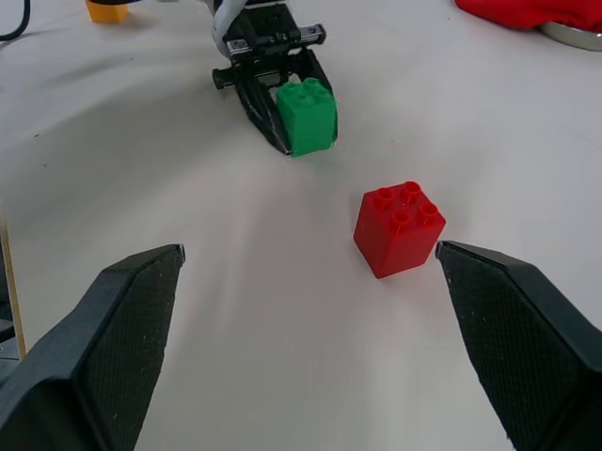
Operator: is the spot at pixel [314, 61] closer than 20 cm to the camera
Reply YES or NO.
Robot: NO
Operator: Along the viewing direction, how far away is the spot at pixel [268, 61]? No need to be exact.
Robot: About 28 cm
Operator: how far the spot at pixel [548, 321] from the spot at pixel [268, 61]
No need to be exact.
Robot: About 27 cm
